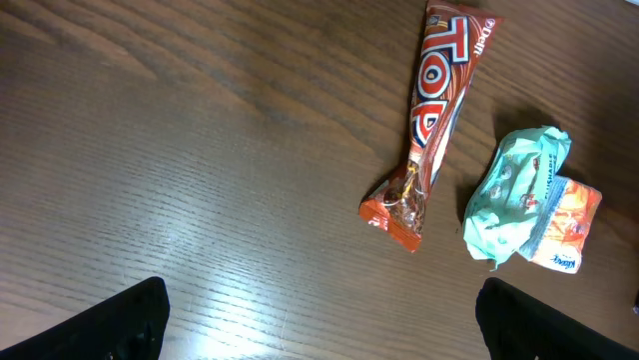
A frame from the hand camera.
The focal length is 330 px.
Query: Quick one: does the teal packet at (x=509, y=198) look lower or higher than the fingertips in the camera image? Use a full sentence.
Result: In the camera image, the teal packet at (x=509, y=198) appears higher than the fingertips.
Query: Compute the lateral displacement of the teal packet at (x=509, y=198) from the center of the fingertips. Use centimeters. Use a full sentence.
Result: The lateral move that lines the hand up with the teal packet at (x=509, y=198) is 14 centimeters to the right.
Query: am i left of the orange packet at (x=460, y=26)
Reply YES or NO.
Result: YES.
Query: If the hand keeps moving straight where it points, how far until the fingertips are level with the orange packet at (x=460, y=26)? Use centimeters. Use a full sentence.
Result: Projected onto the approach axis, the distance from the fingertips to the orange packet at (x=460, y=26) comes to 17 centimeters.
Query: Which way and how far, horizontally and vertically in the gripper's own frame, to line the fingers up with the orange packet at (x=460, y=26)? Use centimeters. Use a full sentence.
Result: The in-plane displacement from the gripper axis to the orange packet at (x=460, y=26) amounts to 9 centimeters to the right and 7 centimeters up.
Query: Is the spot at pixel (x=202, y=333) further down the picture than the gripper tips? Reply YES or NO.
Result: YES.
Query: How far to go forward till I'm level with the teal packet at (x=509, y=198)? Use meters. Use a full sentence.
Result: The forward distance from the fingertips along the gripper's axis to the teal packet at (x=509, y=198) is 0.14 meters.
